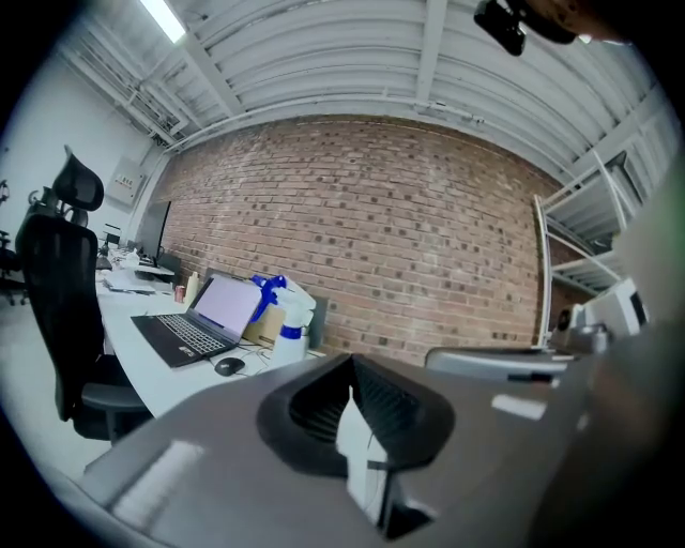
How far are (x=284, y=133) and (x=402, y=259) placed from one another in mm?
1419

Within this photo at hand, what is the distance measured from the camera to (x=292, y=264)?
87.1cm

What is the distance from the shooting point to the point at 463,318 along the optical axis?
72.2cm

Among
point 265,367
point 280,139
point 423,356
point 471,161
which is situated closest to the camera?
point 265,367

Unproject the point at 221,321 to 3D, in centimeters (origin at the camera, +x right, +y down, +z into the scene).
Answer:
(-47.7, 18.5, 52.3)

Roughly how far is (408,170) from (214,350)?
1291mm

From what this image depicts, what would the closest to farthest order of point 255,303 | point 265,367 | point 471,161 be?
point 265,367 → point 255,303 → point 471,161

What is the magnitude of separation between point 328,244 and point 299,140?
939mm

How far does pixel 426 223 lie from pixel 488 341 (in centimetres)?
75.9

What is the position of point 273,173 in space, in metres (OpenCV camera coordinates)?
(-0.512, -0.723, 1.003)

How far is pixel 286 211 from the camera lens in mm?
933

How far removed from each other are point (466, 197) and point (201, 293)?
1.533m

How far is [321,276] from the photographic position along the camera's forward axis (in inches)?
33.11

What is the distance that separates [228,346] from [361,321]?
57.9cm

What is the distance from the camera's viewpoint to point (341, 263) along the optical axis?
33.04 inches

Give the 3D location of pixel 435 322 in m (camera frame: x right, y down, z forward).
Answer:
(0.459, 0.248, 0.739)

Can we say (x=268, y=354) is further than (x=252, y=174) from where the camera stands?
No

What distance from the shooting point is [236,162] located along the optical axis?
1.095 meters

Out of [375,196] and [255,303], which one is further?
[375,196]

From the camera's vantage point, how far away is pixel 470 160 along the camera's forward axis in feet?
2.780

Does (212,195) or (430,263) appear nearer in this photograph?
(430,263)

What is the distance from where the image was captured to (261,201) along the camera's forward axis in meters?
0.974

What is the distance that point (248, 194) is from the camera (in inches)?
39.51
